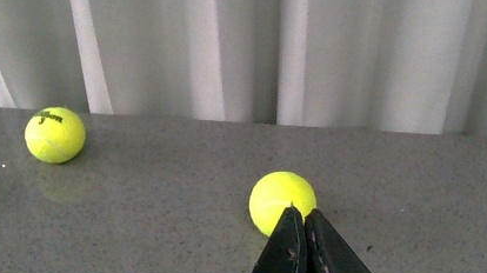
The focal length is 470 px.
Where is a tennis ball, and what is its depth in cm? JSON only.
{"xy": [55, 131], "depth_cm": 56.1}
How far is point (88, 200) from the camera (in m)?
0.53
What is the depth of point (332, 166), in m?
0.59
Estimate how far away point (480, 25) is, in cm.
60.1
